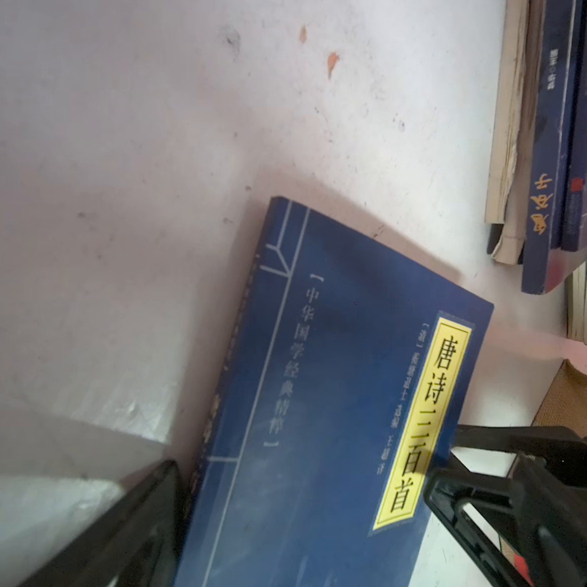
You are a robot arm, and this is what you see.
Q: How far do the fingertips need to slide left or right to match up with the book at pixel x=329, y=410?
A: 0.2 inches to the left to line up with the book at pixel x=329, y=410.
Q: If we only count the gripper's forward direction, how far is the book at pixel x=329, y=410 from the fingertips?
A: About 1.1 inches, forward only.
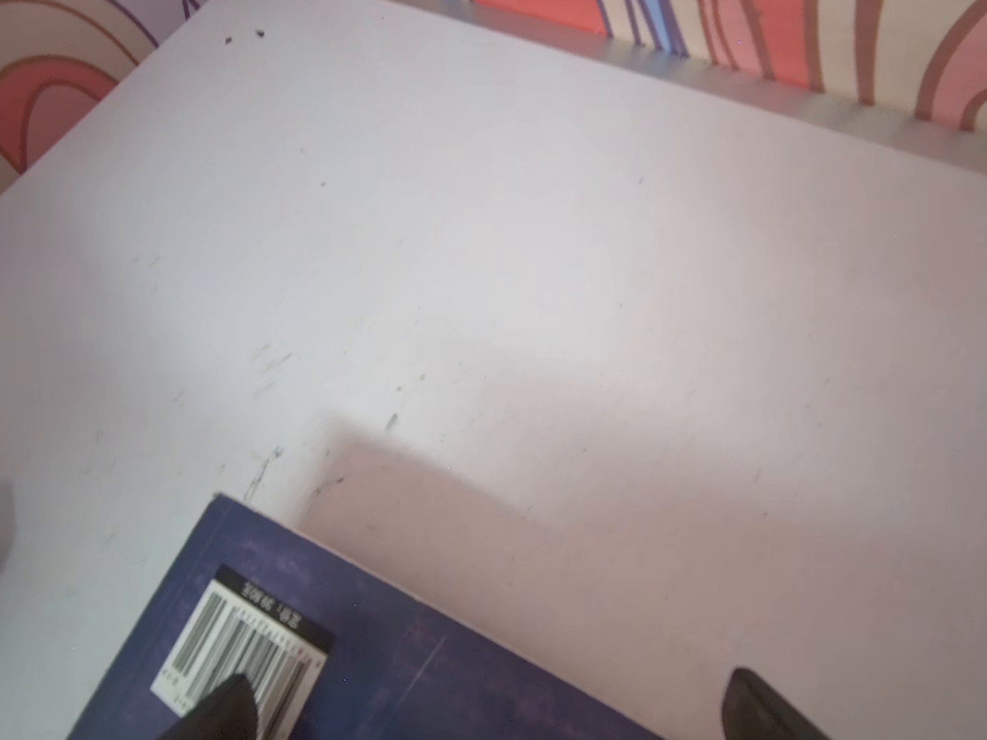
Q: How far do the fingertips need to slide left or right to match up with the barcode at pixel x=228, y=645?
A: 2.4 inches to the left to line up with the barcode at pixel x=228, y=645.
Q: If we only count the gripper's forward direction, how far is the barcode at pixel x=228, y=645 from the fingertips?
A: About 0.5 inches, forward only.
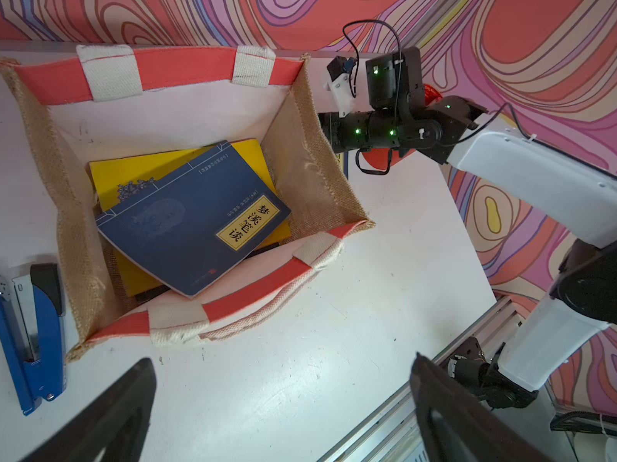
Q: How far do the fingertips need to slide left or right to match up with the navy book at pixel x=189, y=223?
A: 4.0 inches to the left to line up with the navy book at pixel x=189, y=223.
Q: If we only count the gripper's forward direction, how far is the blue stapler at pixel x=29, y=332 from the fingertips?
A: About 6.0 inches, forward only.
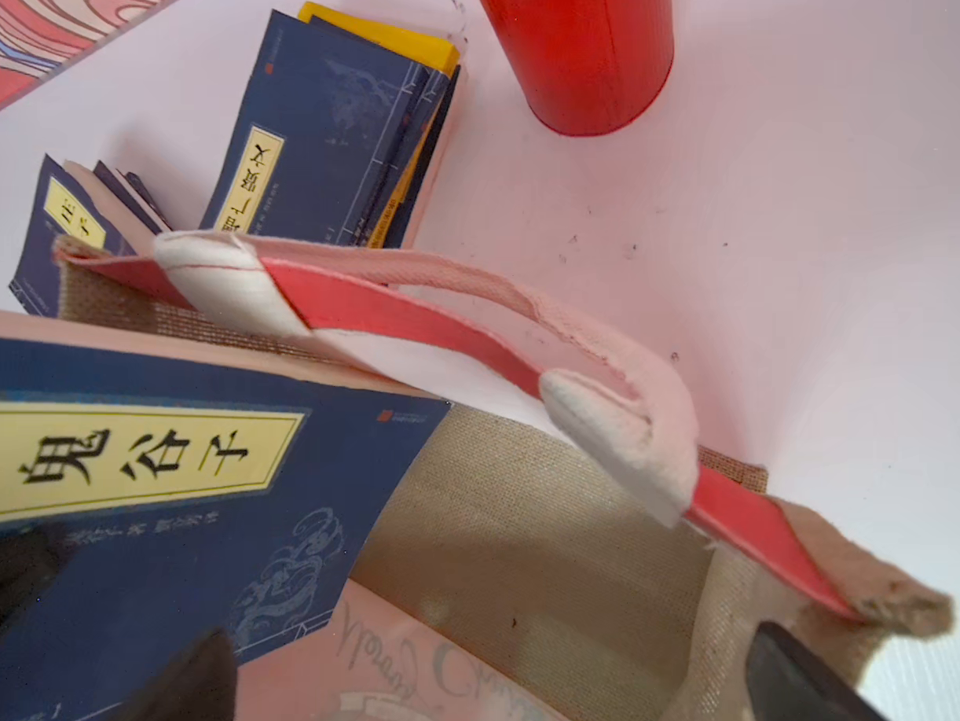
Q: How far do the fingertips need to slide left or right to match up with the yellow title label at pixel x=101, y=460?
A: 4.1 inches to the left to line up with the yellow title label at pixel x=101, y=460.
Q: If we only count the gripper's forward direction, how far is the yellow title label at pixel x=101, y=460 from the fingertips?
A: About 2.0 inches, forward only.
